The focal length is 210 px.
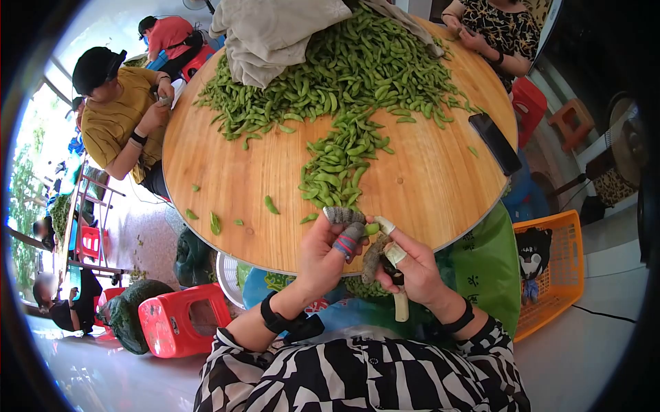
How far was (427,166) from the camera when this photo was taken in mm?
377

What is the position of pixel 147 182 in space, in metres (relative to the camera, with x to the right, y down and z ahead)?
(-0.785, -0.138, 0.633)

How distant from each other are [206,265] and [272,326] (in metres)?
1.039

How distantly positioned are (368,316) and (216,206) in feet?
1.214

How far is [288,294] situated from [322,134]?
0.315m

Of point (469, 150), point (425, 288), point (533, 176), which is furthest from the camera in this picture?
point (533, 176)

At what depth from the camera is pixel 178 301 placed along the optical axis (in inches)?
26.89

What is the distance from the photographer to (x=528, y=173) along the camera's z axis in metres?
0.816

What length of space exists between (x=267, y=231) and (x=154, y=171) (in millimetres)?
709

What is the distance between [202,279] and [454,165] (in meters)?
1.287

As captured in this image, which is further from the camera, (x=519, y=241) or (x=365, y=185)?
(x=519, y=241)

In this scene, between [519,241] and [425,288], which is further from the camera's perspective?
[519,241]

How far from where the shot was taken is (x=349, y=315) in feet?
1.083

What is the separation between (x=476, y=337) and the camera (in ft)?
0.798

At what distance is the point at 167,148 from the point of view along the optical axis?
0.484 m

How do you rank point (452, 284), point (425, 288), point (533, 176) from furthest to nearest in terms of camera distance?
point (533, 176)
point (452, 284)
point (425, 288)

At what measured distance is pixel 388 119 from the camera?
411 millimetres

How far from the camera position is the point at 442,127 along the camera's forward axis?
1.277ft

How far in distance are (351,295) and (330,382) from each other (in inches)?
13.17

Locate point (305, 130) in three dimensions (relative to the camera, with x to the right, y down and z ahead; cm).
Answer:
(-5.8, -18.2, 42.4)

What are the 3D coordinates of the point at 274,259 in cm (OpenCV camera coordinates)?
(-10.3, 8.0, 36.2)

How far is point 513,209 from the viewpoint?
0.876 metres

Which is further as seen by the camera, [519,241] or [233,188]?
[519,241]
